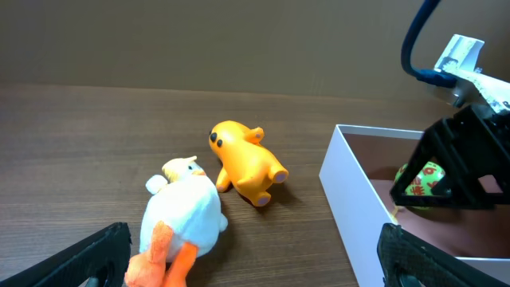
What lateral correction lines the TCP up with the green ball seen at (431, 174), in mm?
About 222 mm to the right, I think.
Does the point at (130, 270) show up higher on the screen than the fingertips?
No.
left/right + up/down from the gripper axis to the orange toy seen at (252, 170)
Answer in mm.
Move 4 mm to the left and 90 mm down.
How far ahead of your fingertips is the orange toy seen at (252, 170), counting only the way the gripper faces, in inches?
7.5 in or so.
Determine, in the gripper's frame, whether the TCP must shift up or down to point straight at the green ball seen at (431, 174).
For pointing at the green ball seen at (431, 174), the required vertical shift in the end effector's frame is down.
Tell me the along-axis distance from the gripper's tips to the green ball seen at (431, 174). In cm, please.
20.3 cm more.
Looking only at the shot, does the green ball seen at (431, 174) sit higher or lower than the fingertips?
In the shot, the green ball seen at (431, 174) appears higher than the fingertips.
